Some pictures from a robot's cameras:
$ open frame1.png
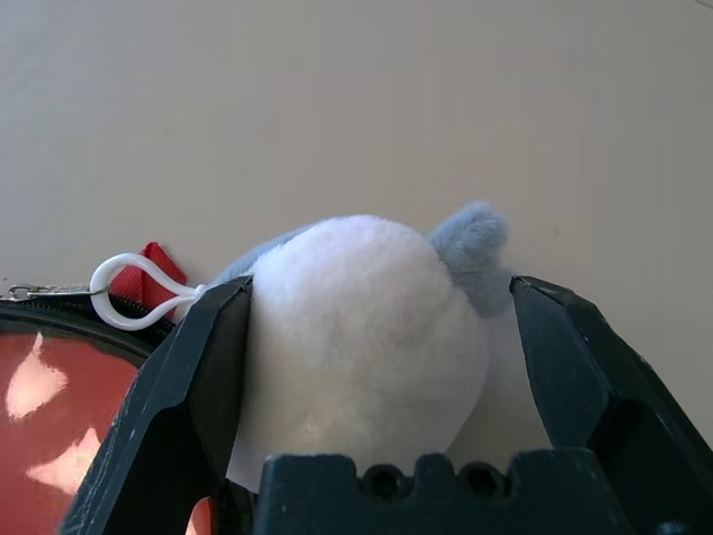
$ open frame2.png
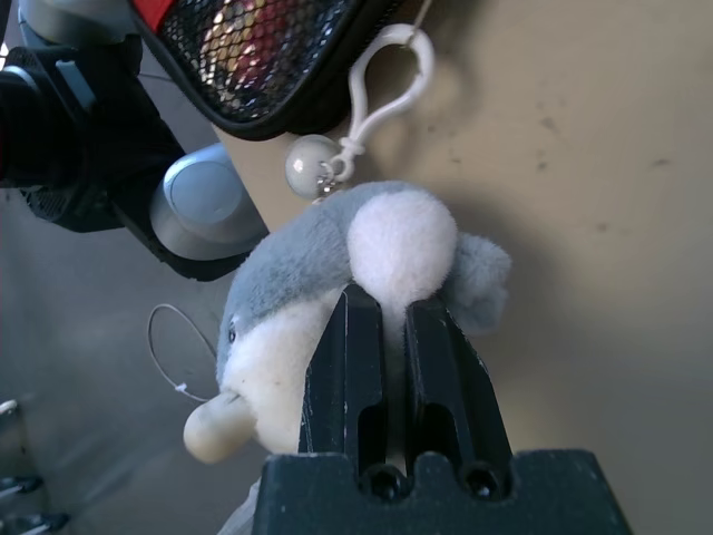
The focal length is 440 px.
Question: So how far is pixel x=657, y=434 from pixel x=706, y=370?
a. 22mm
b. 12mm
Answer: a

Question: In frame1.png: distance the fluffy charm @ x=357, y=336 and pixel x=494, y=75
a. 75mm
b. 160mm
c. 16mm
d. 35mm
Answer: b

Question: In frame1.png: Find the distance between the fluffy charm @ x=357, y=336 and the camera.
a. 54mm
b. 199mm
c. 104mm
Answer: c

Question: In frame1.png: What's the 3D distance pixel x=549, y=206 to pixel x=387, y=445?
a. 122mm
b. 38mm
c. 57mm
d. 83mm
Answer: a

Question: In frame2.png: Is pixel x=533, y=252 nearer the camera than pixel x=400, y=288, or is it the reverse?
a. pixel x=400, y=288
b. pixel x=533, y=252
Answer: a

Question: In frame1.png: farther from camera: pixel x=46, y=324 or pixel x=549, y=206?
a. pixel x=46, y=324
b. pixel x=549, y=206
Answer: b

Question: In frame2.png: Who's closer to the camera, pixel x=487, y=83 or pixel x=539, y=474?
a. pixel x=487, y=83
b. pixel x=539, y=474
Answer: b

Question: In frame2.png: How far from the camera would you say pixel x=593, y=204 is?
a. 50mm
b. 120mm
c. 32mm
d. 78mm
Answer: b

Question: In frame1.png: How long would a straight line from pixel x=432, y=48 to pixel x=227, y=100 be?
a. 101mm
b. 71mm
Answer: a

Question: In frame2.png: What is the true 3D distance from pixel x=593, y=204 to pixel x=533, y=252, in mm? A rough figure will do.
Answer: 20mm

